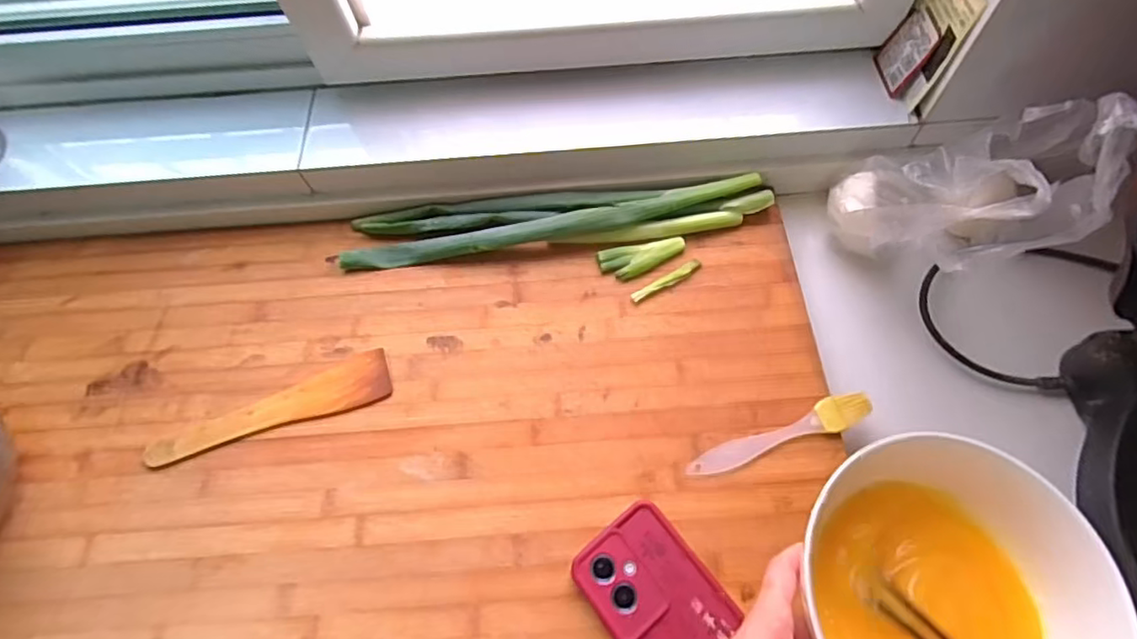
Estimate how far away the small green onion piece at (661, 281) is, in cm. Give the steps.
Edges: (632, 302), (700, 262)
Real span parallel to the image plane ≈ 7.3 cm
Span in the image = √((700 - 632)² + (302 - 262)²) = 79 px
Focal length ≈ 610 px
Depth = focal length · real span / span in the image = 610 · 7.3 / 79 = 56.4 cm
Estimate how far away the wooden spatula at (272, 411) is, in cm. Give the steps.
Edges: (142, 452), (389, 370)
Real span parallel to the image plane ≈ 21.8 cm
Span in the image = √((389 - 142)² + (452 - 370)²) = 260 px
Depth = focal length · real span / span in the image = 610 · 21.8 / 260 = 51.1 cm
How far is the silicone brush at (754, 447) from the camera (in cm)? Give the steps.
Edges: (690, 476), (868, 396)
Real span parallel to the image plane ≈ 15.6 cm
Span in the image = √((868 - 690)² + (476 - 396)²) = 195 px
Depth = focal length · real span / span in the image = 610 · 15.6 / 195 = 48.8 cm
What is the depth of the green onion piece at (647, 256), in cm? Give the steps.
Edges: (598, 264), (685, 248)
Real span parallel to the image plane ≈ 8.4 cm
Span in the image = √((685 - 598)² + (264 - 248)²) = 88 px
Depth = focal length · real span / span in the image = 610 · 8.4 / 88 = 58.2 cm
